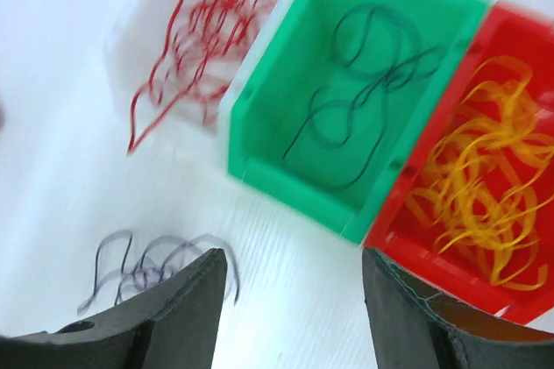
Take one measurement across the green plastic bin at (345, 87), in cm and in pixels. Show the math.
Physical size ≈ 11.9 cm
Edges: (272, 41), (425, 125)
Size in pixels = √((425 − 272)² + (125 − 41)²) = 175 px
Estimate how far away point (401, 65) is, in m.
0.31
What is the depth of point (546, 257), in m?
0.24
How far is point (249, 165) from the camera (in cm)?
29.0
